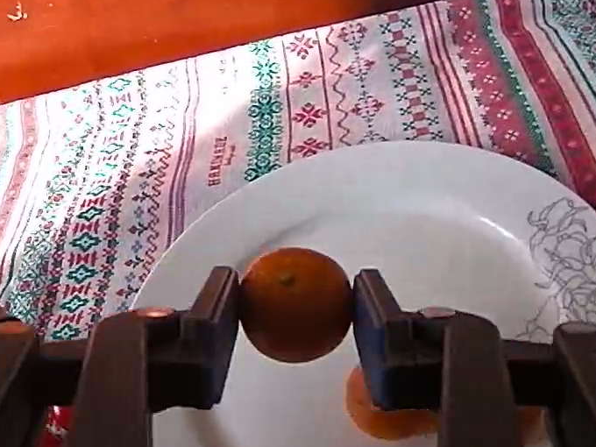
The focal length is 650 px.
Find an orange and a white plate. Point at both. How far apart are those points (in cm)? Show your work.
Orange: at (298, 301), depth ~ 13.0 cm
White plate: at (458, 227), depth ~ 26.9 cm
Offset across the image ~ 7.0 cm
Depth offset = 26.9 - 13.0 = 13.9 cm
Straight-line distance = sqrt(offset across the image**2 + depth offset**2) = sqrt(7.0**2 + 13.9**2) = 15.6 cm
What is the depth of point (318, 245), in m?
0.282
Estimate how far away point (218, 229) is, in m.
0.294
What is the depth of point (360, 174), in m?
0.298
